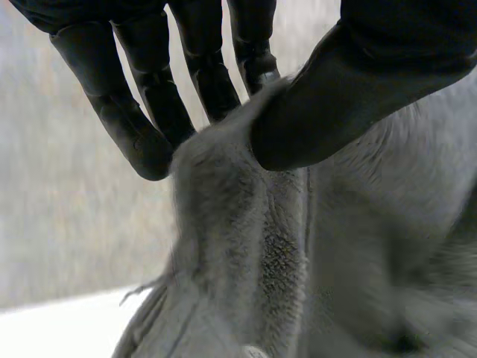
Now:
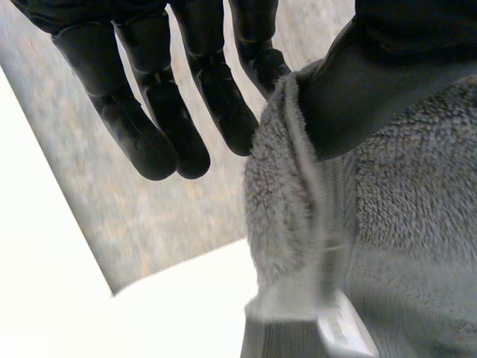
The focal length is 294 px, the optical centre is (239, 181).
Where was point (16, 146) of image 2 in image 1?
out of view
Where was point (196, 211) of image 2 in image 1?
[61, 251]
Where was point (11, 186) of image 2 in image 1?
out of view
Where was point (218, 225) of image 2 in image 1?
[83, 271]
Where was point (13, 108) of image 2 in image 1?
out of view
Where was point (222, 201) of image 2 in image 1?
[94, 246]
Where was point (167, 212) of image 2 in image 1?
[24, 245]
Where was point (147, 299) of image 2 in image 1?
out of view
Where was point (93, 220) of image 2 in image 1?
out of view
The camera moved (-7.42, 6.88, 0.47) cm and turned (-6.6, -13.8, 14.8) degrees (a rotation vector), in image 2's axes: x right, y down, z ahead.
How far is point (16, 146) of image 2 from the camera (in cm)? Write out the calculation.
Match in image 1: out of view, so can't triangulate
Depth ~ 53.4 cm
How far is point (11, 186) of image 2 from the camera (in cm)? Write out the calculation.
Match in image 1: out of view, so can't triangulate
Depth ~ 48.6 cm
